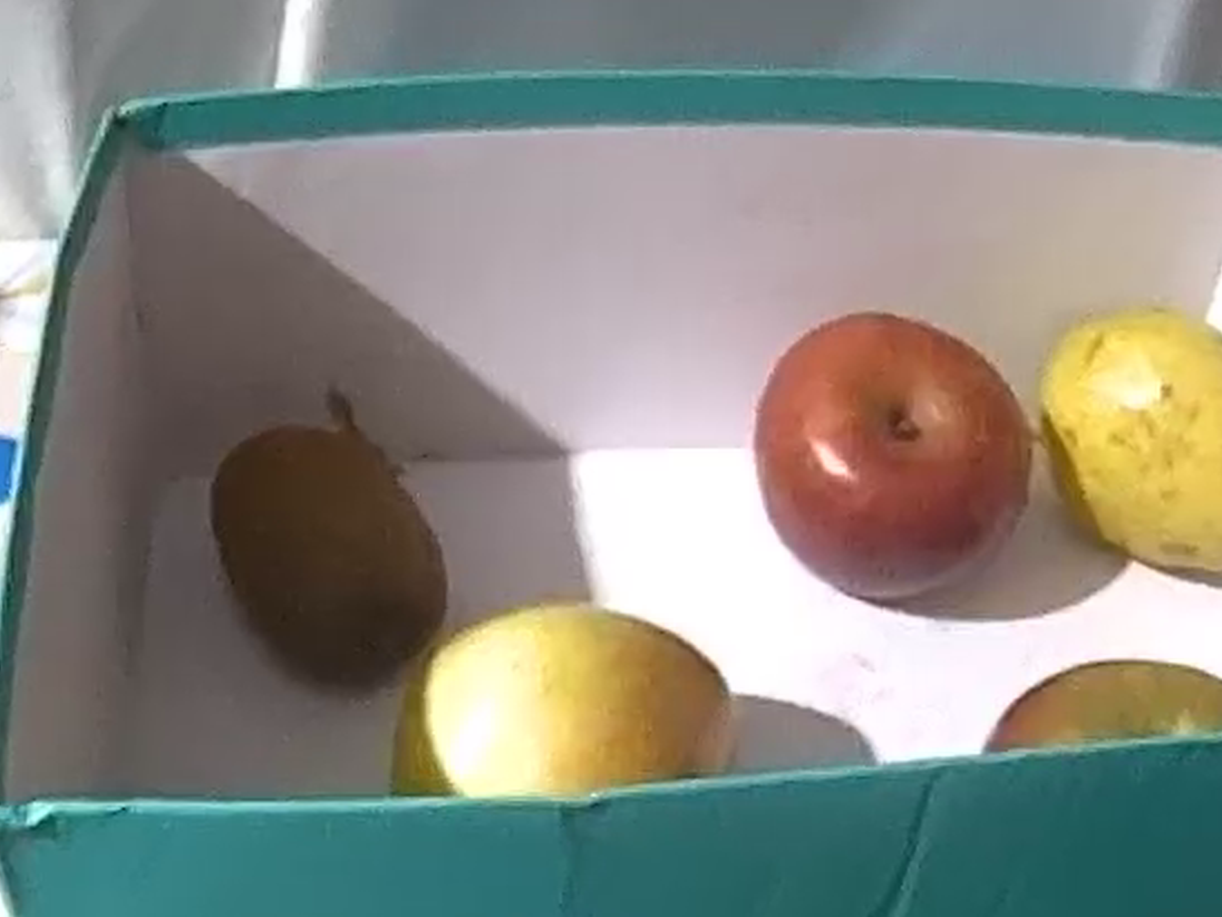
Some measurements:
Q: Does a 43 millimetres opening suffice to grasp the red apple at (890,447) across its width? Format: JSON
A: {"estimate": false}
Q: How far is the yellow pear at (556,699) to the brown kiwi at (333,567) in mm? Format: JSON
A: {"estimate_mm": 78}
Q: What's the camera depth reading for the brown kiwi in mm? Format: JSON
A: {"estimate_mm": 356}
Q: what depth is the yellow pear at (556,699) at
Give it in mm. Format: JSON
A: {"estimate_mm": 300}
